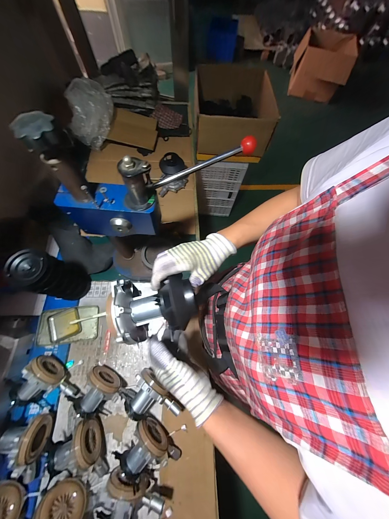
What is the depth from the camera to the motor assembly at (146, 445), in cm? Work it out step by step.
Edge pixels: (120, 467), (168, 432)
True size across the line of sight ≈ 15.7 cm
Size in pixels = sqrt((168 - 120)^2 + (467 - 432)^2) = 59 px
Focal length ≈ 180 px
Distance = focal length * true size / size in pixels = 180 * 15.7 / 59 = 47.9 cm
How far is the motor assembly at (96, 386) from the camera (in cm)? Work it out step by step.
Edge pixels: (115, 370), (75, 410)
True size across the line of sight ≈ 16.3 cm
Size in pixels = sqrt((115 - 75)^2 + (410 - 370)^2) = 57 px
Distance = focal length * true size / size in pixels = 180 * 16.3 / 57 = 51.5 cm
